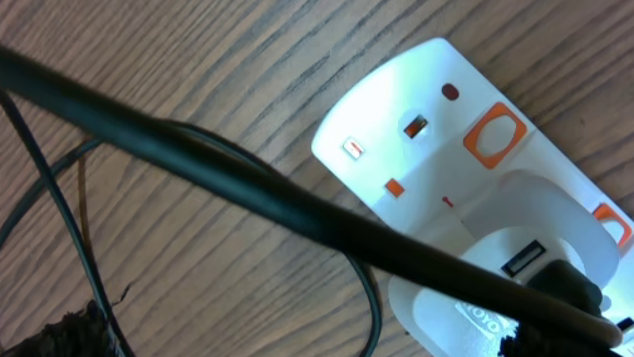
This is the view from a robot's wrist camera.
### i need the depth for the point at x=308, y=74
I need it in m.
Close to 0.179 m.

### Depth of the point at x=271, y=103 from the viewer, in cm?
About 18.5 cm from the camera.

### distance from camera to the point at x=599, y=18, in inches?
Roughly 6.0 in.

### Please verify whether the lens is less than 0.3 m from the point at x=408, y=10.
yes

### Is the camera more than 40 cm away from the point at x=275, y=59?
no

